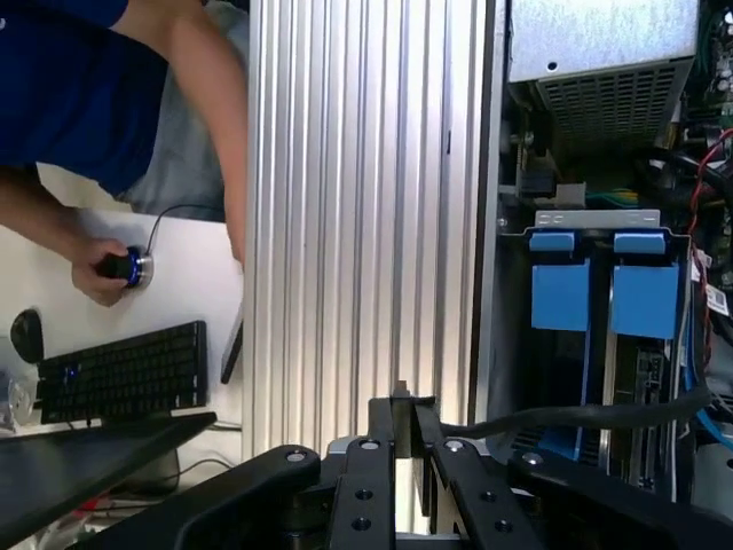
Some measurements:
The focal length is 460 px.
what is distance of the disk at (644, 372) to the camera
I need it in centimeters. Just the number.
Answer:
17.3
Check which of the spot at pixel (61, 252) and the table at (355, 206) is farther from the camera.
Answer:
spot at pixel (61, 252)
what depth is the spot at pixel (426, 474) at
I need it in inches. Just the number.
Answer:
4.7
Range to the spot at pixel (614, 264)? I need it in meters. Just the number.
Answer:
0.178
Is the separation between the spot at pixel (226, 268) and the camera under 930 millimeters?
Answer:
Yes
